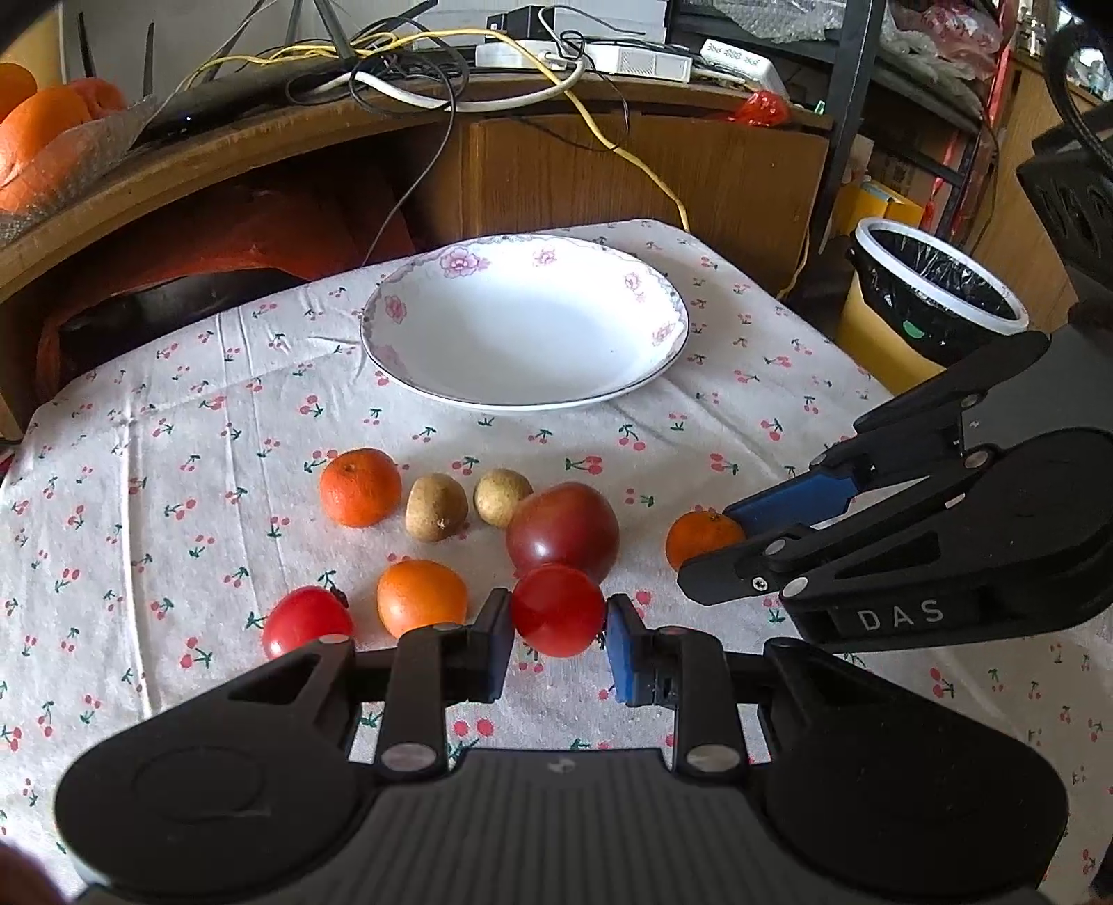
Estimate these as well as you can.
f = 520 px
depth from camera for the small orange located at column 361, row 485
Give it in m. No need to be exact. 0.20 m
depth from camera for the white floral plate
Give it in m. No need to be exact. 0.31 m
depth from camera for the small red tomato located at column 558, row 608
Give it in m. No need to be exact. 0.14 m
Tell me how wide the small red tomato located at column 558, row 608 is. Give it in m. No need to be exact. 0.03 m
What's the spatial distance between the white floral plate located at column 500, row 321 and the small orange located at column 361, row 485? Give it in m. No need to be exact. 0.16 m
